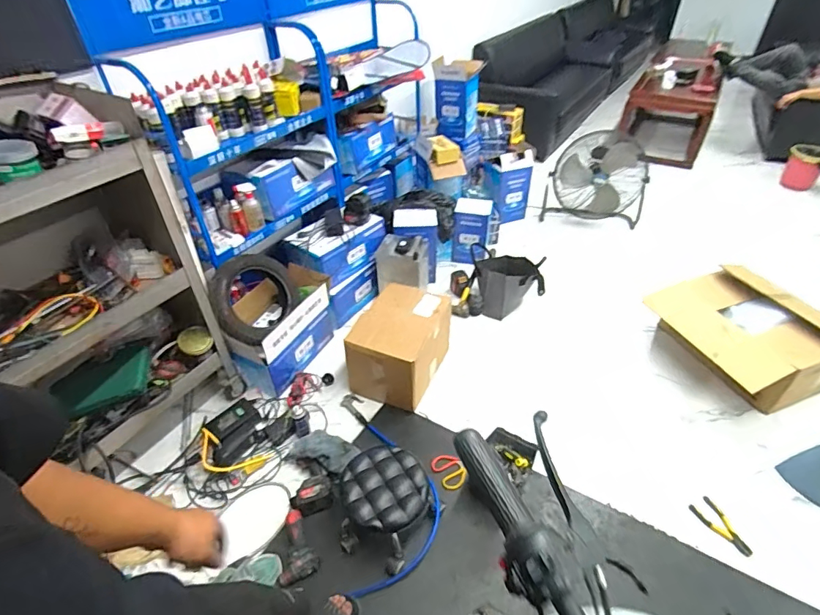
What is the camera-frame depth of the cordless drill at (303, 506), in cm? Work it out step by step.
Opposite edges: (316, 475), (294, 583)
Actual size parallel to the image plane ≈ 35.4 cm
Size in pixels = √((316 - 294)² + (583 - 475)²) = 110 px
Focal length ≈ 450 px
Depth = focal length × actual size / size in pixels = 450 × 35.4 / 110 = 144.8 cm
